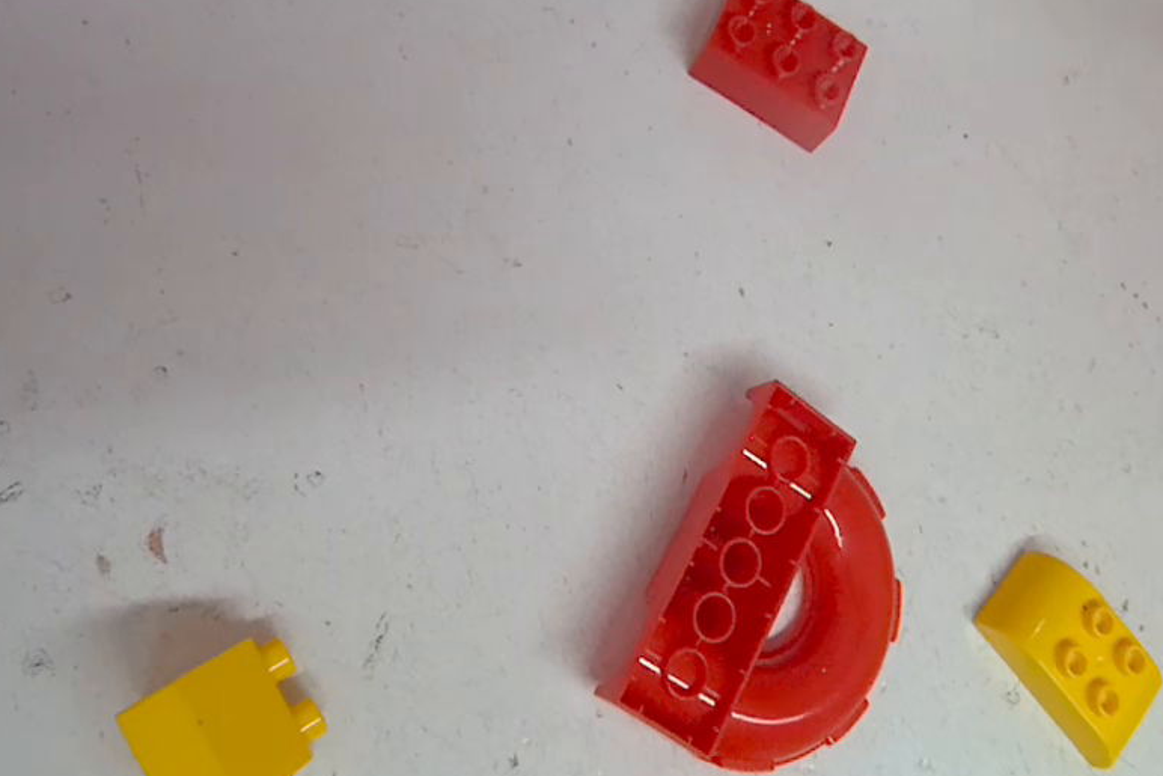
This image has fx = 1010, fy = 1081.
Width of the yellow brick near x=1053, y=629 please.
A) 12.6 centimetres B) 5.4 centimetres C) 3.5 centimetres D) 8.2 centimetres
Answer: C) 3.5 centimetres
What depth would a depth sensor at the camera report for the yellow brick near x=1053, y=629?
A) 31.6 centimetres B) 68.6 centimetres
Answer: A) 31.6 centimetres
